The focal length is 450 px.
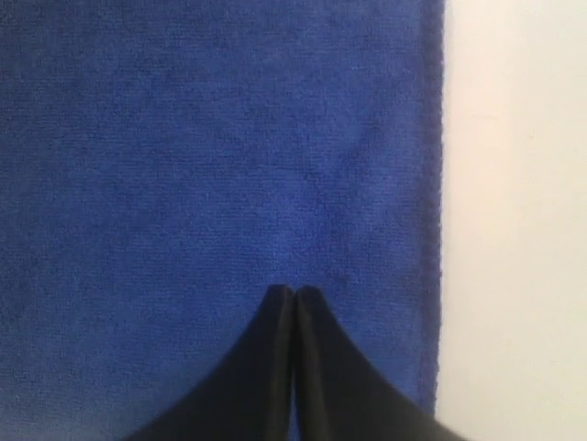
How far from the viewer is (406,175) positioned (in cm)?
14.1

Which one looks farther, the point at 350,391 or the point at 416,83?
the point at 416,83

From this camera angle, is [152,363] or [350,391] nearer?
[350,391]

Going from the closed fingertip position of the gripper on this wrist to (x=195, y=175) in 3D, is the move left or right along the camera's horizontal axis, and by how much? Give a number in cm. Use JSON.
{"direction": "left", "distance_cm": 3.0}

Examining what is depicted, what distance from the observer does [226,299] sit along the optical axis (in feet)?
0.479

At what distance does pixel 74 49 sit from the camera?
0.146 meters

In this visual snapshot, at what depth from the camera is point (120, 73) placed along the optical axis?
145mm

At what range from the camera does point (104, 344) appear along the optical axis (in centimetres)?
14.9

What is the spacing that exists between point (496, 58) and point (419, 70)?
0.077 ft

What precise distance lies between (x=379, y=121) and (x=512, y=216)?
5.0 cm

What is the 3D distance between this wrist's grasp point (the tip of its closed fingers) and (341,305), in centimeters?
2.9

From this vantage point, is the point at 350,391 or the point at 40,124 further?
the point at 40,124

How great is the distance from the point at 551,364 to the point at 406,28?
11.3 centimetres

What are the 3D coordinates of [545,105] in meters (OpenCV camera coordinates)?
(0.077, -0.029, 0.139)

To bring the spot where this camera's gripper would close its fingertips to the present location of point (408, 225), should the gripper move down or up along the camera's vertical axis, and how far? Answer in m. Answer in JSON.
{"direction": "up", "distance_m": 0.024}

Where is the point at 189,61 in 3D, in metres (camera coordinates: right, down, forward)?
(-0.033, -0.044, 0.144)

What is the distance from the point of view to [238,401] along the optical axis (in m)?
0.068

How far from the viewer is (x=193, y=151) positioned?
145 mm

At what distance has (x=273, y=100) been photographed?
143 millimetres

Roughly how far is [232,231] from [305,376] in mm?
72

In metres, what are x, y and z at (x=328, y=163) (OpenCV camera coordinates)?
(0.012, -0.012, 0.143)

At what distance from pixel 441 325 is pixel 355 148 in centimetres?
6.2

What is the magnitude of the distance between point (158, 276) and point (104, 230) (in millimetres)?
23

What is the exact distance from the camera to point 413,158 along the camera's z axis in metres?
0.141

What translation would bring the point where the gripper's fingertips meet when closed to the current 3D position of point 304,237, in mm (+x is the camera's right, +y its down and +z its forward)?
(4, -20, 24)
